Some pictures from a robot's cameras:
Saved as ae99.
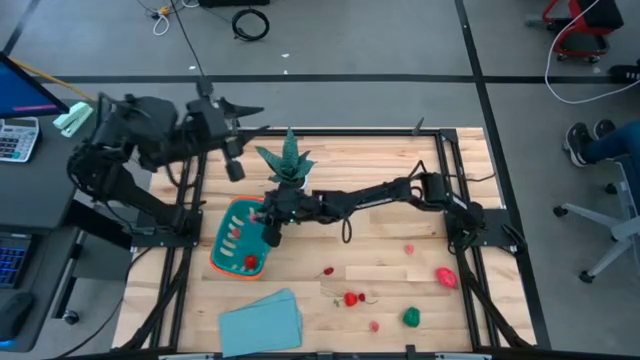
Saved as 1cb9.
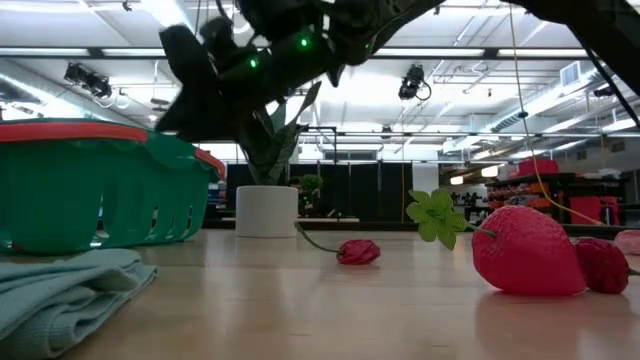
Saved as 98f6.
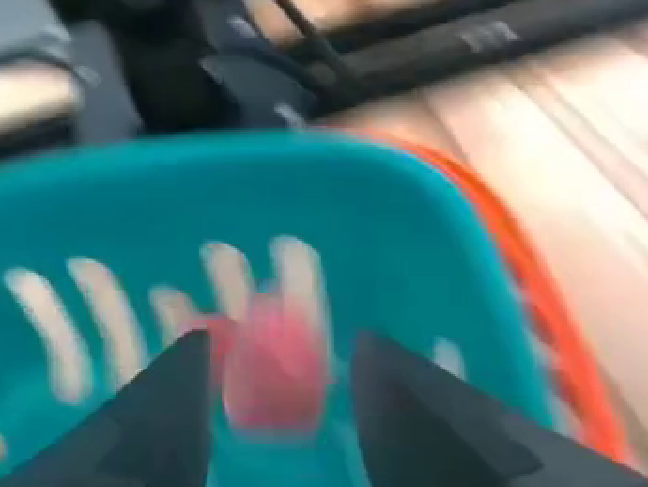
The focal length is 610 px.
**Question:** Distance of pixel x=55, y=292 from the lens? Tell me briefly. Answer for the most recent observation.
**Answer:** The camera is separated from pixel x=55, y=292 by 9.1 in.

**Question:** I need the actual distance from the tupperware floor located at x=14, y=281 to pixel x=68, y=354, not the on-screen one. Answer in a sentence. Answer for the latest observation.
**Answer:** The real-world distance between the tupperware floor located at x=14, y=281 and pixel x=68, y=354 is approximately 1.8 in.

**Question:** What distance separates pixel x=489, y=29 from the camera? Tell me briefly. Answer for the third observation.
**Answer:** In camera coordinates, pixel x=489, y=29 has a depth of 14.8 in.

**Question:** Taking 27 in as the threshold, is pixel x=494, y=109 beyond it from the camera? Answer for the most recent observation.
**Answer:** No.

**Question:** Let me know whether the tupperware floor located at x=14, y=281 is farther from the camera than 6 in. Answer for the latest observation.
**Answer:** Yes.

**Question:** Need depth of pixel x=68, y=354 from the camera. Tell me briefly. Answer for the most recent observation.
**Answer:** The picture puts pixel x=68, y=354 at a depth of 9.8 in.

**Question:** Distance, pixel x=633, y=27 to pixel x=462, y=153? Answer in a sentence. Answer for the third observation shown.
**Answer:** The segment joining pixel x=633, y=27 and pixel x=462, y=153 has a length of 5.9 in.

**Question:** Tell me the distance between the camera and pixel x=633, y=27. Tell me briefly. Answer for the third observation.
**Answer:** The distance from the camera to pixel x=633, y=27 is 15.2 in.

